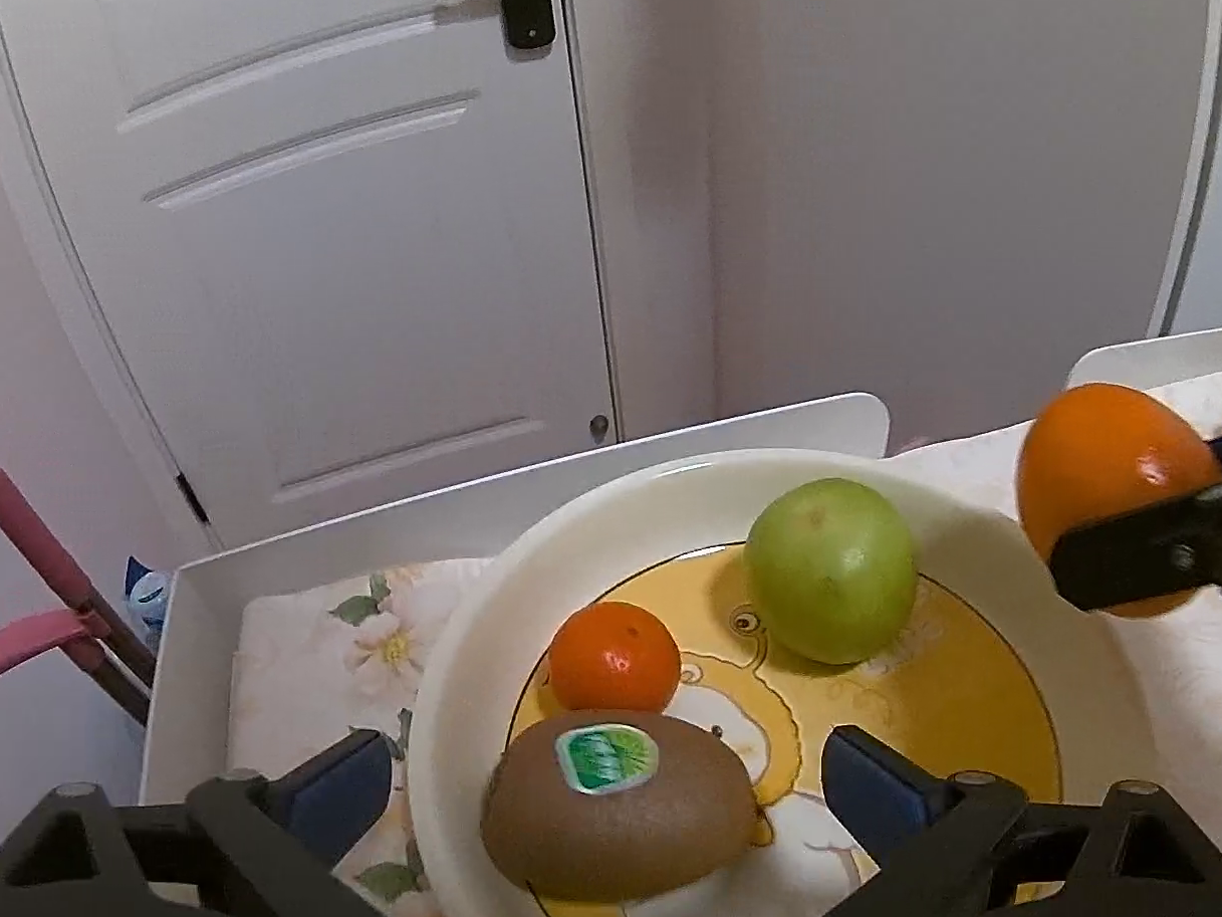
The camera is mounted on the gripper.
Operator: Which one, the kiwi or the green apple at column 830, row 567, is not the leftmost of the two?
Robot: The green apple
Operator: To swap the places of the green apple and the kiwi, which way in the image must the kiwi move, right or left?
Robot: Right
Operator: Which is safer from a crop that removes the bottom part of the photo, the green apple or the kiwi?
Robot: The green apple
